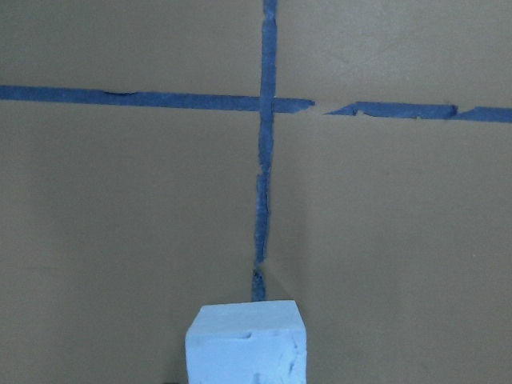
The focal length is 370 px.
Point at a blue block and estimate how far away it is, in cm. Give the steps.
Position in the image: (246, 343)
Opposite edges: (186, 342), (306, 342)
Size in the image = 306 − 186 = 120 px
True size ≈ 5.9 cm
Depth = focal length × true size ÷ size in the image = 370 × 5.9 ÷ 120 = 18.2 cm
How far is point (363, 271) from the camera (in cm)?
24.1
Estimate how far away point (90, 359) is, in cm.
23.6
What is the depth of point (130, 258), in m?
0.240
